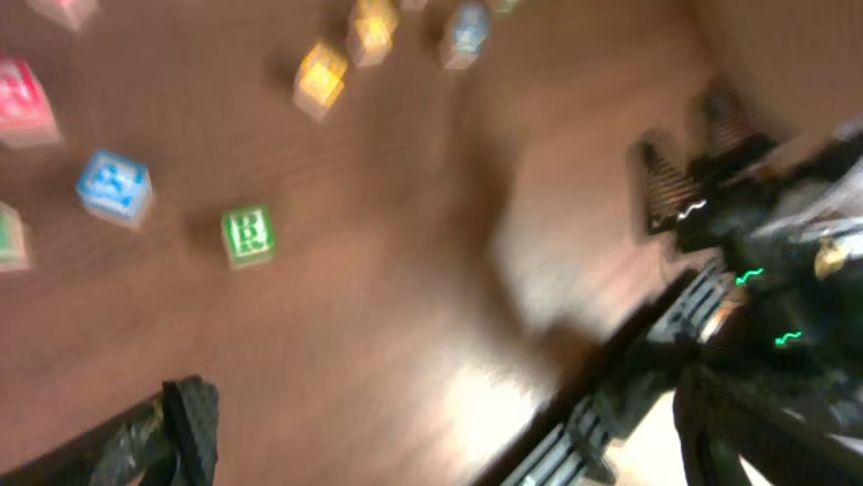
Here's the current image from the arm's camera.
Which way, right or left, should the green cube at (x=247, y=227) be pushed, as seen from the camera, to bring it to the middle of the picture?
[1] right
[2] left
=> 1
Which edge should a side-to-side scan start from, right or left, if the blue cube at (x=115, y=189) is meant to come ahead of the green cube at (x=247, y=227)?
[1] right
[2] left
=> 2
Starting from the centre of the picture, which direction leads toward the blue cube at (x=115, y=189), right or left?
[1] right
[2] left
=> 2
